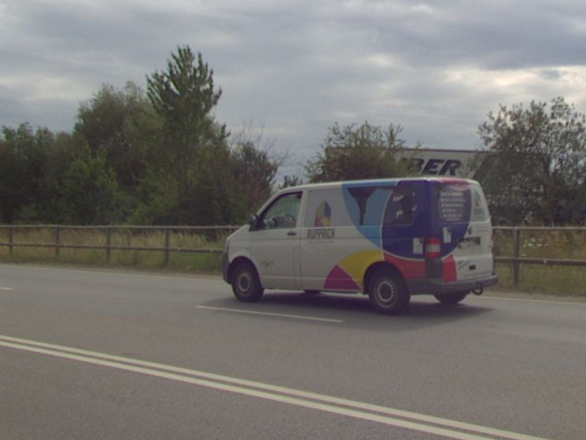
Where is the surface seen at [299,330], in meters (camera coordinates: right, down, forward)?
(0.10, 1.37, 10.13)

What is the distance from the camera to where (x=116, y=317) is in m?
12.0

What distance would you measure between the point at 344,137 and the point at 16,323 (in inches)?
728

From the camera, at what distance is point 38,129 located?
200 ft

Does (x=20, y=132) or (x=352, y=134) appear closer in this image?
(x=352, y=134)

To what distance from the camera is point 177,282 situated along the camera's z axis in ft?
60.3

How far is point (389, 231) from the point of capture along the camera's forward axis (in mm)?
11069

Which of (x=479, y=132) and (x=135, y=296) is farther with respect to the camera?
(x=479, y=132)

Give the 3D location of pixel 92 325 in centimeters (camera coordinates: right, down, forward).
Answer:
(-273, 140, 1104)

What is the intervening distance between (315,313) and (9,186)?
49610mm

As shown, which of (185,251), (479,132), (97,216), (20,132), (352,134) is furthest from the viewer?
(20,132)

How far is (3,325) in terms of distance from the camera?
36.9ft

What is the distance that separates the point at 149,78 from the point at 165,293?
23.0 m

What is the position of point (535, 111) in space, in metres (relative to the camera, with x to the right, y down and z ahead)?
(8.07, -3.50, 25.46)

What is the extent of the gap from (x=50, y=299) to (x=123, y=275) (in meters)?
5.55

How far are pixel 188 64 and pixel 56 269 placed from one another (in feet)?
54.5

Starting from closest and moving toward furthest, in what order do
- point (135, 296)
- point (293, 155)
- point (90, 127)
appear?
1. point (135, 296)
2. point (293, 155)
3. point (90, 127)

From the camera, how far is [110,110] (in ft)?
179

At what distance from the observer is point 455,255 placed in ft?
33.9

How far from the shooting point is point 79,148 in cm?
5621

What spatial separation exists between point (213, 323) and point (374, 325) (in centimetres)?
223

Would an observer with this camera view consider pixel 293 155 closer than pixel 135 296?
No

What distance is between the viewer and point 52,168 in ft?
178
